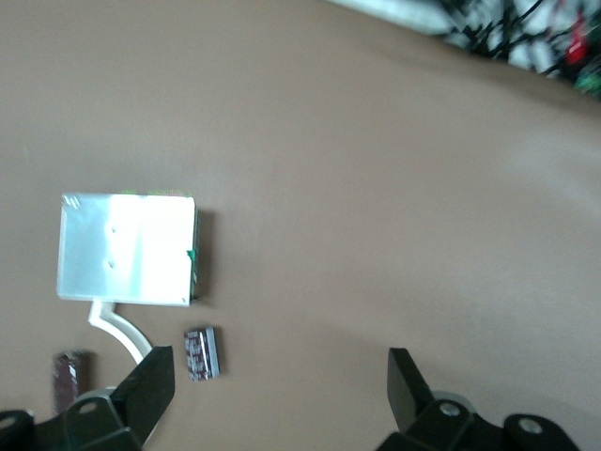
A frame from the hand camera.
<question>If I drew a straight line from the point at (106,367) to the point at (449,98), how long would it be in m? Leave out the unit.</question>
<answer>0.450</answer>
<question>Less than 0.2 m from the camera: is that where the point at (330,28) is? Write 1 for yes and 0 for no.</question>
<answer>0</answer>
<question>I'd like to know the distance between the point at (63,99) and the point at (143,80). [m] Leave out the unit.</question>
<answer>0.090</answer>
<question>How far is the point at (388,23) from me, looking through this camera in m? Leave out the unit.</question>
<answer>0.372</answer>
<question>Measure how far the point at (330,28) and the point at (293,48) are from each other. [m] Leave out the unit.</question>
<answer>0.043</answer>
